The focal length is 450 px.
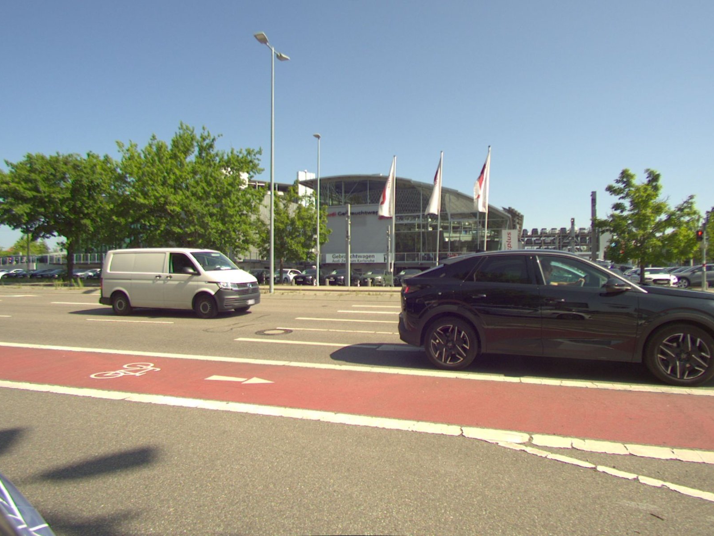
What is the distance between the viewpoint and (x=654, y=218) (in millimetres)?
23844

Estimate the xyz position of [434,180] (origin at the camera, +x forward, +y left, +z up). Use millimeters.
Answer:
(29485, -5114, 5637)

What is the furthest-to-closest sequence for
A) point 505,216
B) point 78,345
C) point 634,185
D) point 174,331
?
point 505,216, point 634,185, point 174,331, point 78,345

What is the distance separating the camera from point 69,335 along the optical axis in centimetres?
996

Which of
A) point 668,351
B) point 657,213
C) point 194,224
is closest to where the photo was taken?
point 668,351

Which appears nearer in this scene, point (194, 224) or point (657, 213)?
point (657, 213)

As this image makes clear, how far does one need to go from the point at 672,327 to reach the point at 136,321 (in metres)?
12.0

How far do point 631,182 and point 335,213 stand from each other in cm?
3211

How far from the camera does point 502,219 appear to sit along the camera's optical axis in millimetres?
45326

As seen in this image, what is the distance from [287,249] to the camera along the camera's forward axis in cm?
3390

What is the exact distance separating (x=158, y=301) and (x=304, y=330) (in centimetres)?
502

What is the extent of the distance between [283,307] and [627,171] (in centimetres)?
2095

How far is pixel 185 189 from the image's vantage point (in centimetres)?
3636

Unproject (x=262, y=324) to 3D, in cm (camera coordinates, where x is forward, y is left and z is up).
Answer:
(1144, 244, -140)

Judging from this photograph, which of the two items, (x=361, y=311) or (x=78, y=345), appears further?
(x=361, y=311)

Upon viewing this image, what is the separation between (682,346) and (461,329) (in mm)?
2551

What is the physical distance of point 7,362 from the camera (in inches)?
284

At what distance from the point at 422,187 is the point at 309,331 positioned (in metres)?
40.3

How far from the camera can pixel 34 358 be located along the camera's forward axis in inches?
294

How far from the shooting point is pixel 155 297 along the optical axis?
1250 centimetres

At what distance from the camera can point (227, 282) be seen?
12.3 meters

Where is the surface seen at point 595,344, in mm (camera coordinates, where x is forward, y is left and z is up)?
(5477, -2926, -912)

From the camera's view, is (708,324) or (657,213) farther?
(657,213)
